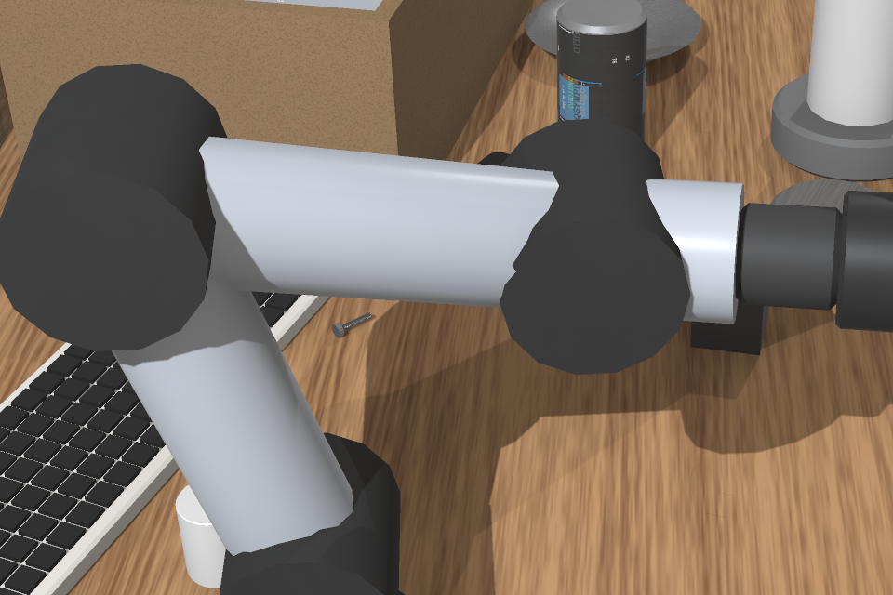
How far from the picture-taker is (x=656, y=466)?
1010mm

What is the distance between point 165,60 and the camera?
1200 millimetres

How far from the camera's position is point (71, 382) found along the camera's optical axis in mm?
1076

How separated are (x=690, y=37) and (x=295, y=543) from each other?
0.782 meters

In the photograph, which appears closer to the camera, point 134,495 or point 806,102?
point 134,495

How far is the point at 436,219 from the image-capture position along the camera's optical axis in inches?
28.86

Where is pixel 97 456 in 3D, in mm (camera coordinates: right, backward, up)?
(-207, -1014, -95)

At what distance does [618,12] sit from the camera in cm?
123.8

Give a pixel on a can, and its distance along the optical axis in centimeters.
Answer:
(603,61), 123.2 centimeters

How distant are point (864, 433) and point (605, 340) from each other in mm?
314

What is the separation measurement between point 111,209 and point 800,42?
36.41 inches

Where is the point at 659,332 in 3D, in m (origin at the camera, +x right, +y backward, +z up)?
(0.096, -0.772, -0.016)

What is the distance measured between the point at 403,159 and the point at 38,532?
1.170ft

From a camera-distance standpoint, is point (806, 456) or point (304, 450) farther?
point (806, 456)

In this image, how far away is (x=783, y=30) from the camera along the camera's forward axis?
4.839ft

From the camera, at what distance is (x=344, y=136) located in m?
1.195

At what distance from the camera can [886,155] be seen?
4.091 ft

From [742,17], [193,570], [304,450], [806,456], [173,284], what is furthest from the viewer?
[742,17]
